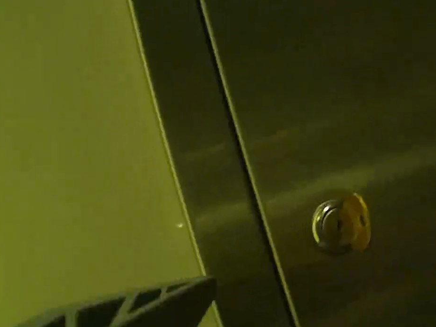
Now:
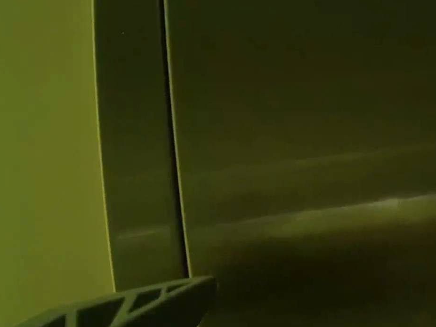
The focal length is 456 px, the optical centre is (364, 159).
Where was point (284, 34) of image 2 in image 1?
out of view
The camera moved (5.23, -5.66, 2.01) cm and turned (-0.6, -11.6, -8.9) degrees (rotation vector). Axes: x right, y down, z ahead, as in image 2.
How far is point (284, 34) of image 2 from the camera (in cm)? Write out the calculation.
Match in image 1: out of view, so can't triangulate
Estimated depth: about 17.7 cm
